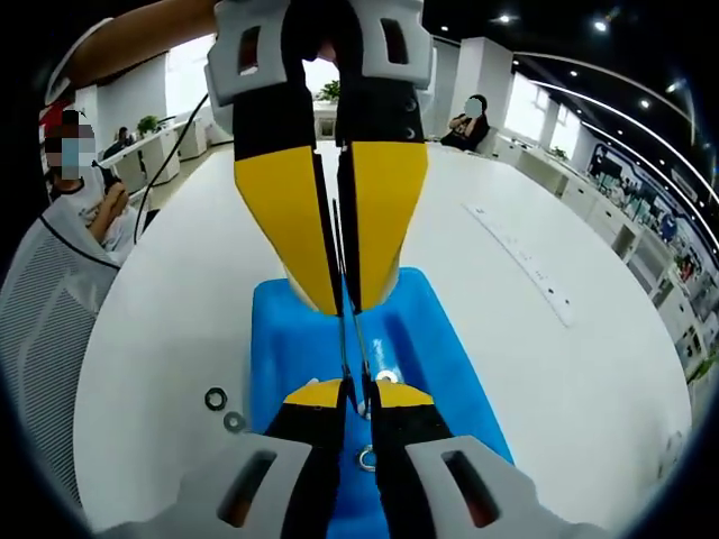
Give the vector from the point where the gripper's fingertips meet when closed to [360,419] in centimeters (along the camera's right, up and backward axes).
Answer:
(-0.5, -3.6, -1.4)

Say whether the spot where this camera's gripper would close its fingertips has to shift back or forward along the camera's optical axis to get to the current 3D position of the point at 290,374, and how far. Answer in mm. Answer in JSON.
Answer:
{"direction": "forward", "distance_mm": 33}

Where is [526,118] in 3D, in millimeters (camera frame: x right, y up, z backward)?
(3371, 3212, -3200)

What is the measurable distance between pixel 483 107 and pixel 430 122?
240.4 centimetres

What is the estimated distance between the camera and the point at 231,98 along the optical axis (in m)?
0.048

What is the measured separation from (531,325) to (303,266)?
0.260 m

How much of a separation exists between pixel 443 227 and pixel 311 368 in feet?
0.889

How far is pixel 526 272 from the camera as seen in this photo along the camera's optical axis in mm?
279

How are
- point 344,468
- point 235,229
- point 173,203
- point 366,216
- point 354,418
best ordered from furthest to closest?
point 173,203 > point 235,229 > point 354,418 > point 344,468 > point 366,216

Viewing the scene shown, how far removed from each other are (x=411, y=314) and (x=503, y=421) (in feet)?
0.400

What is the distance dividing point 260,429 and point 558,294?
369mm

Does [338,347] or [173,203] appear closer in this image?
[338,347]

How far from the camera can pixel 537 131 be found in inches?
132.40

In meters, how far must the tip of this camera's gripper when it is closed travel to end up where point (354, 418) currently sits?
0.039

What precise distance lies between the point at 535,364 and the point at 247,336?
0.883ft

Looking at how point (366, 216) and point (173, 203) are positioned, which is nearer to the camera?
point (366, 216)

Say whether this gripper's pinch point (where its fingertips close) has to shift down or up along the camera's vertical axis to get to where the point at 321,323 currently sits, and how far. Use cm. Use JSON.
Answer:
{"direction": "up", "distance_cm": 2.2}

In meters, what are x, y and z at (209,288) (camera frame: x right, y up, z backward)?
(-0.157, -0.014, -0.209)

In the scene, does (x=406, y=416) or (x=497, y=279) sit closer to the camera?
(x=406, y=416)

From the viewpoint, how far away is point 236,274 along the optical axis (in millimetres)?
228

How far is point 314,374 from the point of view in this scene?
16.1 cm

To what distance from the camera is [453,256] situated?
28.4 centimetres

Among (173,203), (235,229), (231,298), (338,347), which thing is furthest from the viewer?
(173,203)

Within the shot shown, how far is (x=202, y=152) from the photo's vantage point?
3.106m

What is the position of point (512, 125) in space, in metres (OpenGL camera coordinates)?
(3.005, 2.985, -3.330)

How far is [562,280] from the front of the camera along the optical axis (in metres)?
0.276

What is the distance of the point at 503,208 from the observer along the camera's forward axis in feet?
1.411
